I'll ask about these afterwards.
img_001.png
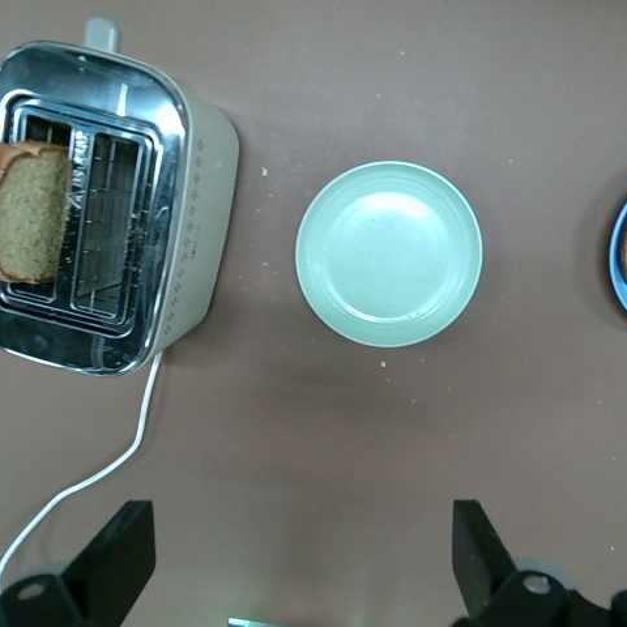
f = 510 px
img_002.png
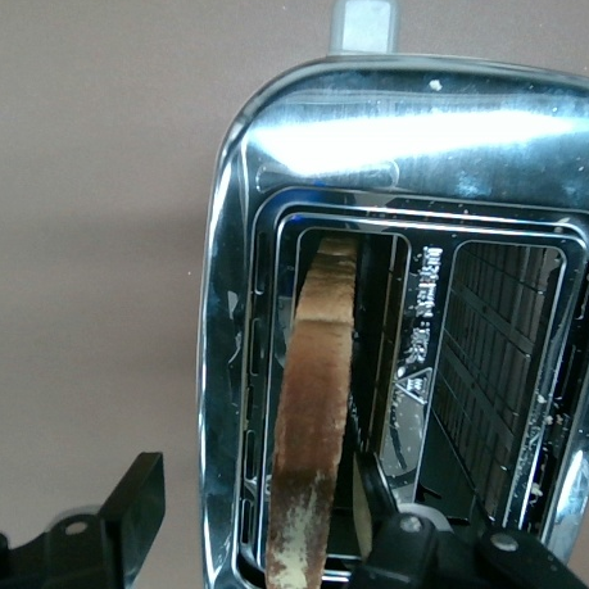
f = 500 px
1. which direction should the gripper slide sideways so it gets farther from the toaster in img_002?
left
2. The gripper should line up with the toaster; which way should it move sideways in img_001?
left
